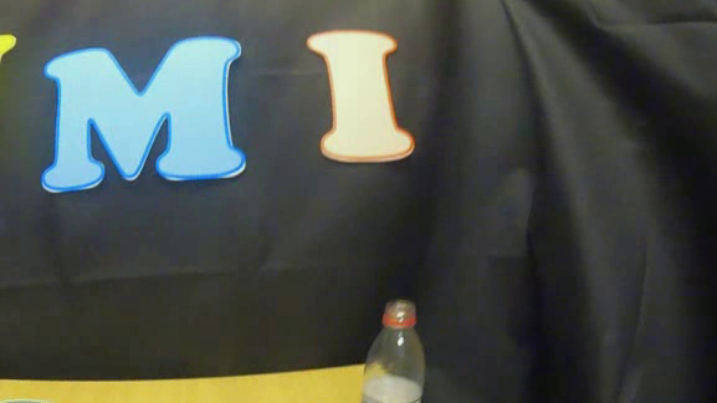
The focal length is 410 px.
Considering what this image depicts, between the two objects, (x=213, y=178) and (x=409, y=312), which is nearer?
(x=409, y=312)

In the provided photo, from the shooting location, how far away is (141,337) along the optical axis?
56.9cm

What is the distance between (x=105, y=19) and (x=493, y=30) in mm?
760

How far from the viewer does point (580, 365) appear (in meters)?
0.501

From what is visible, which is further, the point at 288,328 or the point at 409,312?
the point at 288,328

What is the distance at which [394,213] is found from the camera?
0.707 metres

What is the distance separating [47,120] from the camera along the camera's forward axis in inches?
21.31

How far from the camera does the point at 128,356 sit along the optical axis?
55.9 cm

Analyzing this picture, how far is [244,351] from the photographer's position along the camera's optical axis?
621 millimetres

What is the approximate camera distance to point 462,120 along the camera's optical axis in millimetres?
725

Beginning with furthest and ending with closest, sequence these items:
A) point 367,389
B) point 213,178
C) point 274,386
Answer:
point 213,178
point 274,386
point 367,389

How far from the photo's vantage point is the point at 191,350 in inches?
23.41

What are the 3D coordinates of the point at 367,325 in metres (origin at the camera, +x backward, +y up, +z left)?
(-0.687, -0.248, -0.021)

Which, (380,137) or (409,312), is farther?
(380,137)

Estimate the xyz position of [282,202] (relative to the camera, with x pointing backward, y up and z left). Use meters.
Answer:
(-0.656, 0.000, 0.124)

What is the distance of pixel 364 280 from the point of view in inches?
27.04

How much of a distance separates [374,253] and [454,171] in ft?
0.738

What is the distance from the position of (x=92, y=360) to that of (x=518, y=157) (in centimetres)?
87.2

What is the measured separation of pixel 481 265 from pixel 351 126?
1.147 ft

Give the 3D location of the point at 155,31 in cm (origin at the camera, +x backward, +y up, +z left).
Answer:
(-61.6, 38.3, 33.6)

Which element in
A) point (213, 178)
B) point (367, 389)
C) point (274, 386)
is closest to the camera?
point (367, 389)

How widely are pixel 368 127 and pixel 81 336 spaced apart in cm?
66.3

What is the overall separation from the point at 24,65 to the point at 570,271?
1.030 m
